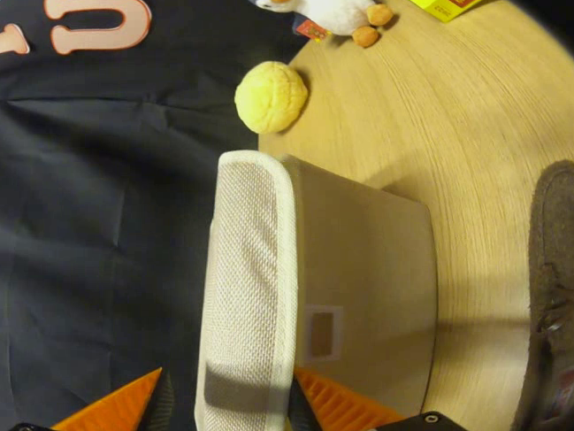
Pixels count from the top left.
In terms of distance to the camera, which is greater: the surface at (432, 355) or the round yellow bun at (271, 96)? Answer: the round yellow bun at (271, 96)
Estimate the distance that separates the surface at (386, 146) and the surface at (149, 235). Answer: approx. 0.735 m
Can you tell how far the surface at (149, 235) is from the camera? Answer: approx. 0.810 m
